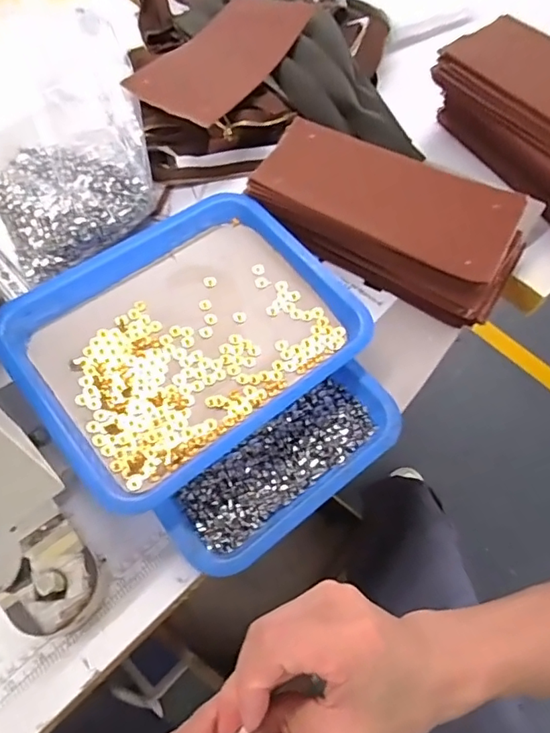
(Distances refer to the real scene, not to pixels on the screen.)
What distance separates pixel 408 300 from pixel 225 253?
19.1 cm

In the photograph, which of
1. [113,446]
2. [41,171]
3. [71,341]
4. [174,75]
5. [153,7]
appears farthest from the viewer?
[153,7]

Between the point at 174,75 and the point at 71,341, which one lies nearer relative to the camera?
the point at 71,341

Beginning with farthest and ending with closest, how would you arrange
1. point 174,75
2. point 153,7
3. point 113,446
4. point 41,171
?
point 153,7 > point 174,75 > point 41,171 > point 113,446

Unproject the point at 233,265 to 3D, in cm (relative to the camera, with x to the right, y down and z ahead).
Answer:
(-4.1, -10.0, 52.1)

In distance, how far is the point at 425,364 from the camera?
55.2 centimetres

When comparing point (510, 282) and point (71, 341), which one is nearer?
point (71, 341)

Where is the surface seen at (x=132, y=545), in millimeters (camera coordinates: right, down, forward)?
(-117, 147, 423)

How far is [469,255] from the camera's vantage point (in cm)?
54.1

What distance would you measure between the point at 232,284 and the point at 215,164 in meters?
0.179

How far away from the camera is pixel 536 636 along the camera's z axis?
0.322 m

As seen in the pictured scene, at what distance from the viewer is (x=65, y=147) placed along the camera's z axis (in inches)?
21.63

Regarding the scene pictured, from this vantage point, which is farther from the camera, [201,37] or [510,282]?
[201,37]

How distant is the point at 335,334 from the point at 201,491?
187mm

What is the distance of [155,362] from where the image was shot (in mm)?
465

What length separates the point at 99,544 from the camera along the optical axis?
422mm

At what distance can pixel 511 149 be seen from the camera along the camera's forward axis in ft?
1.874

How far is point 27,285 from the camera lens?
0.523 metres

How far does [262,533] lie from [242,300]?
0.216m

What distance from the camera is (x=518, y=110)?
0.547 m

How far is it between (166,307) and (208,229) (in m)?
0.100

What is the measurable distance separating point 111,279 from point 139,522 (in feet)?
0.740

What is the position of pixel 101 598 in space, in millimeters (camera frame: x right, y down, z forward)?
(-136, 181, 401)
